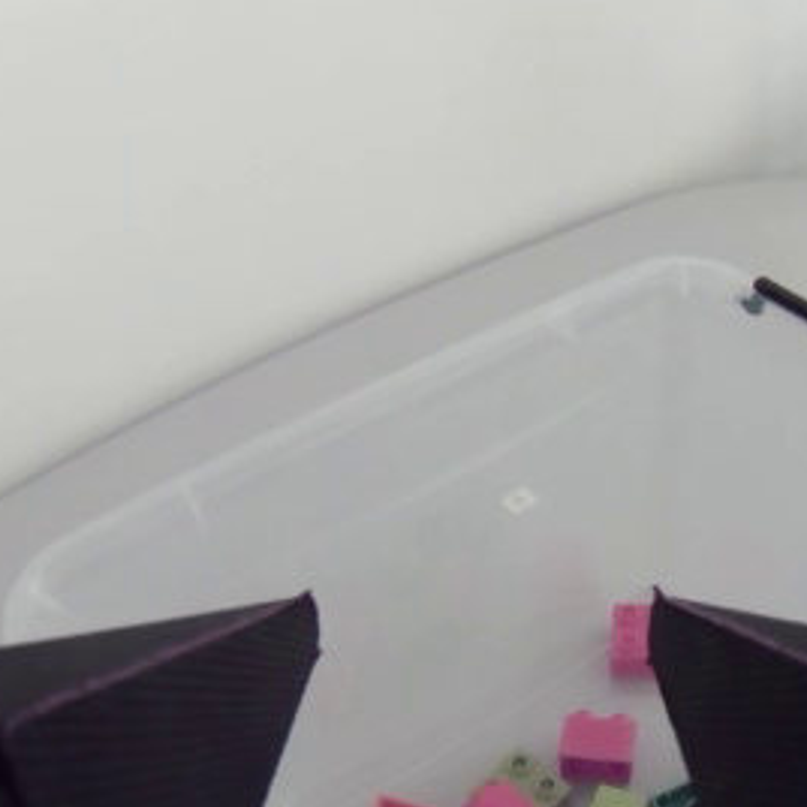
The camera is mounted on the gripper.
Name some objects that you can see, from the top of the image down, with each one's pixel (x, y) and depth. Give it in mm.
1. pink toy block: [630, 624]; 311 mm
2. pink toy block: [594, 748]; 259 mm

